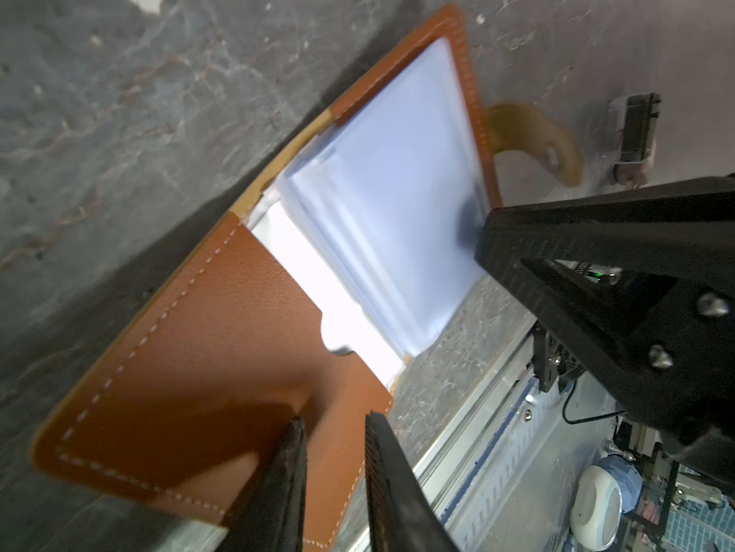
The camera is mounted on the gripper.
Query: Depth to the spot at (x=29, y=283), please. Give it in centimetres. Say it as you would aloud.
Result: Six centimetres
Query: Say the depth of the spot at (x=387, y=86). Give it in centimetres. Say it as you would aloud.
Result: Ten centimetres
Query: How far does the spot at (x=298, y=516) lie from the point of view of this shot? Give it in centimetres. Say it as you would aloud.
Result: Eight centimetres
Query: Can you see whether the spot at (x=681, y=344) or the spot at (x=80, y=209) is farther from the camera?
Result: The spot at (x=681, y=344)
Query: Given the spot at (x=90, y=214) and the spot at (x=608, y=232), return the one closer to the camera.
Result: The spot at (x=90, y=214)
